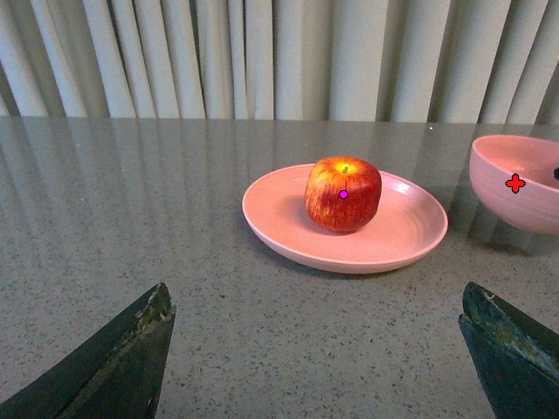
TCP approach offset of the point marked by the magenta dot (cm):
18.9
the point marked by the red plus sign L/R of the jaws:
right
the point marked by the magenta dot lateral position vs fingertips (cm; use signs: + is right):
4.6
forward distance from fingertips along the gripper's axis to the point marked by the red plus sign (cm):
17.1
